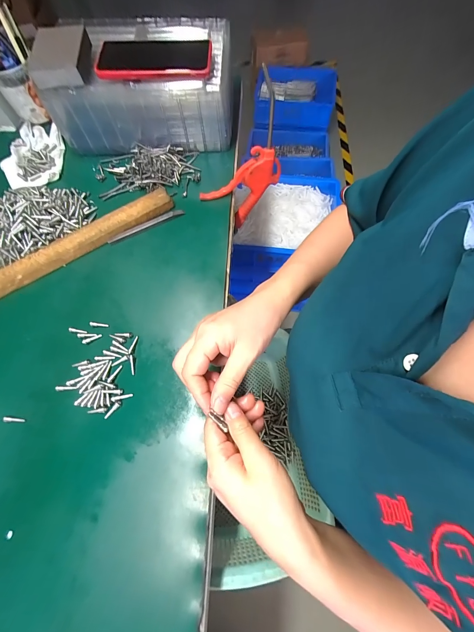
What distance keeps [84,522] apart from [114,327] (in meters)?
0.212

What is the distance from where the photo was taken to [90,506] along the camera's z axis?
291mm

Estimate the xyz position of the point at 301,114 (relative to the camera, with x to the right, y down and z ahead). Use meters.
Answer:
(0.297, -0.932, 1.271)

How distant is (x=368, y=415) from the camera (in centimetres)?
18.4

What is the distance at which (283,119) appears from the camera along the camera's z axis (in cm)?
128.8

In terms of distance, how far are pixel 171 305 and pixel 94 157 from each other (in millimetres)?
318

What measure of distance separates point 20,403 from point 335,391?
362 millimetres

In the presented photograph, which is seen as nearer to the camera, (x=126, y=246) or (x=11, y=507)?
(x=11, y=507)

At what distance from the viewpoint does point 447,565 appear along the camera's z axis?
0.476ft

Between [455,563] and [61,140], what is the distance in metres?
0.690

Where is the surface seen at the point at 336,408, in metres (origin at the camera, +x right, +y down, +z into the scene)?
(0.073, 0.068, 0.201)

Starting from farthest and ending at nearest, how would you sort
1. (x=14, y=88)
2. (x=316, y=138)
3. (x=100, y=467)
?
(x=316, y=138), (x=14, y=88), (x=100, y=467)

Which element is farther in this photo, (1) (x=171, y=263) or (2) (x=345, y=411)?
(1) (x=171, y=263)

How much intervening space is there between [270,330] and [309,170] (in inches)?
47.00

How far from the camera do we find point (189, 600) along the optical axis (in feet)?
0.840

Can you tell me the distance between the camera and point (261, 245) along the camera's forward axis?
2.610 feet

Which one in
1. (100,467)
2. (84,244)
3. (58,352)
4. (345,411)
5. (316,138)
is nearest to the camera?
(345,411)

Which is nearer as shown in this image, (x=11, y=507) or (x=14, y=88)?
(x=11, y=507)

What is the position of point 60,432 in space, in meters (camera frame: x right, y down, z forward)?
(-0.204, 0.135, 0.318)

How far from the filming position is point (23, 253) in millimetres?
393

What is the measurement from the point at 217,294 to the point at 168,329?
81 mm

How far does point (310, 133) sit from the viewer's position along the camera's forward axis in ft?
4.429

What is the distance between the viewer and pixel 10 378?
342mm
